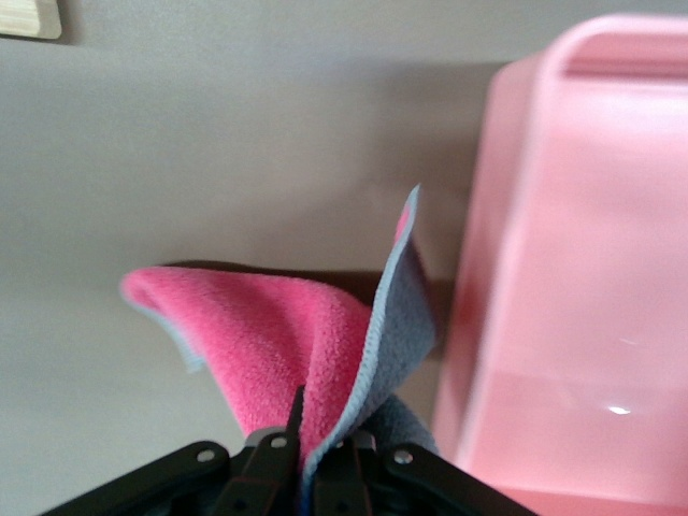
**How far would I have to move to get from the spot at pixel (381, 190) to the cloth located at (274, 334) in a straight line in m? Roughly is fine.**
0.10 metres

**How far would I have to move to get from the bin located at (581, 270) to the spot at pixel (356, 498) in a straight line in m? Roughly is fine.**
0.21 metres

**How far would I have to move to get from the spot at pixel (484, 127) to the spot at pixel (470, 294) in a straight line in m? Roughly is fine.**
0.09 metres

